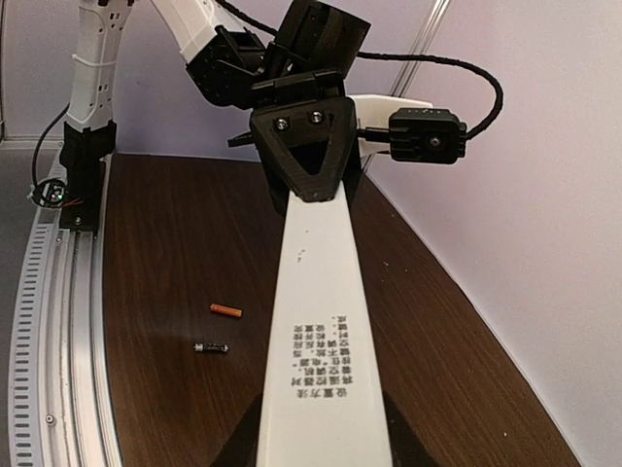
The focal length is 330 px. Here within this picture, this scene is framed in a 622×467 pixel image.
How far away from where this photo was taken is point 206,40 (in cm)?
26.1

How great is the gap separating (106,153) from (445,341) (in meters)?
0.672

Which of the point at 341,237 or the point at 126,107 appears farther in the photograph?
the point at 126,107

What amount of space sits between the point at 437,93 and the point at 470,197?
11.72 inches

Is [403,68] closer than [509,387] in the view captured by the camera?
No

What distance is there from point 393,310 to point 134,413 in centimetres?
44.7

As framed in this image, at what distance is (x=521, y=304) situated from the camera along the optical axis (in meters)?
0.603

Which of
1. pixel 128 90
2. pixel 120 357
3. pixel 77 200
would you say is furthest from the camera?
pixel 128 90

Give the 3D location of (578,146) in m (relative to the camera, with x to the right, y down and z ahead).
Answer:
(0.519, -0.167, 0.493)

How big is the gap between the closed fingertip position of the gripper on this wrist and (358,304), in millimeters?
35

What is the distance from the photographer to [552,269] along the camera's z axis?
54.7cm

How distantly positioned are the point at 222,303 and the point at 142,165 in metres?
0.372

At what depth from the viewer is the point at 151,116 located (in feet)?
2.101

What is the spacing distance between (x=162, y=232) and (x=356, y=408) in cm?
51.5

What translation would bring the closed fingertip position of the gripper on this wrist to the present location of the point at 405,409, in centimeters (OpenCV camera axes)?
(12.9, 20.3, 32.8)

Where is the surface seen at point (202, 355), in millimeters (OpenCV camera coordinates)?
(-142, 156, 379)

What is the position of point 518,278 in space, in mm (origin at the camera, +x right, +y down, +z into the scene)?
(435, 101, 612)

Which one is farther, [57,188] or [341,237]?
[57,188]

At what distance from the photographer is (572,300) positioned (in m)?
0.504

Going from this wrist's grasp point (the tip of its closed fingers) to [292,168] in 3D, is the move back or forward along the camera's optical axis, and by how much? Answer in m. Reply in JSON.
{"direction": "forward", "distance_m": 0.077}

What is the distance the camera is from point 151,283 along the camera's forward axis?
0.427 meters

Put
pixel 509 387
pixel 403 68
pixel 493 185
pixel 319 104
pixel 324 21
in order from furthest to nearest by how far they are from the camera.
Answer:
pixel 403 68 → pixel 493 185 → pixel 509 387 → pixel 324 21 → pixel 319 104

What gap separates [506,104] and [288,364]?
0.765 m

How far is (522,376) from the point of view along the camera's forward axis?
55.3 centimetres

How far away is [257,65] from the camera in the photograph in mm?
275

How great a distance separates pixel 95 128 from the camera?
396 mm

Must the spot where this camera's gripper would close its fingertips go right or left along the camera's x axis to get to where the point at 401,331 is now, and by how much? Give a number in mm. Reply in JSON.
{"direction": "right", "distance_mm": 147}
